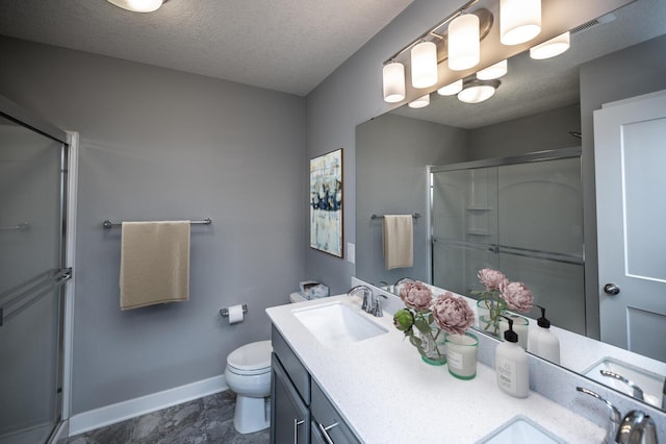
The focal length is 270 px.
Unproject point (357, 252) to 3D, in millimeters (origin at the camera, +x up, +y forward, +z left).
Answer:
(-196, 1705, -156)

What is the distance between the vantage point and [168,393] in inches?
75.7

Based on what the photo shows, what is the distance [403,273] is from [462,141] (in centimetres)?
70

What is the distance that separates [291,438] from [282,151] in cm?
196

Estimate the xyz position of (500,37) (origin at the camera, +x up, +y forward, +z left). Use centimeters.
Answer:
(64, 93, -58)

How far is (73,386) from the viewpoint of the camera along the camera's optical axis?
1697 mm

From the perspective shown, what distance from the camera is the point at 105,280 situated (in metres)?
1.79

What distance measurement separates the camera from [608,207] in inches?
27.8

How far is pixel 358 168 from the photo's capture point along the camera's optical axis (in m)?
1.67

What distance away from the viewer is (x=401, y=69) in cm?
132

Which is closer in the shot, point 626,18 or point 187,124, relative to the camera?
point 626,18

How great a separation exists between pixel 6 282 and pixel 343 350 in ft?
5.26

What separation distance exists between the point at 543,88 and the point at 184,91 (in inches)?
85.6

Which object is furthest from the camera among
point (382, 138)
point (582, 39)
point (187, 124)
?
point (187, 124)

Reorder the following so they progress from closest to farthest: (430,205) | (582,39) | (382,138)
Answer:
(582,39)
(430,205)
(382,138)

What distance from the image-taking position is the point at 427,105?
1.24 metres

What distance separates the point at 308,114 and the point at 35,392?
2.55m

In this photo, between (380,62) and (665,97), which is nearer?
(665,97)

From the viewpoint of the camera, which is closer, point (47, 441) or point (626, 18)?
point (626, 18)

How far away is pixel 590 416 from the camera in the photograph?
27.0 inches

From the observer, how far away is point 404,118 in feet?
4.47

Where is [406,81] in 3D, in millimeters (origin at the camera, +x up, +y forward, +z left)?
(707, 1349, -370)

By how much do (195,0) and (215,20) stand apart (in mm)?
146
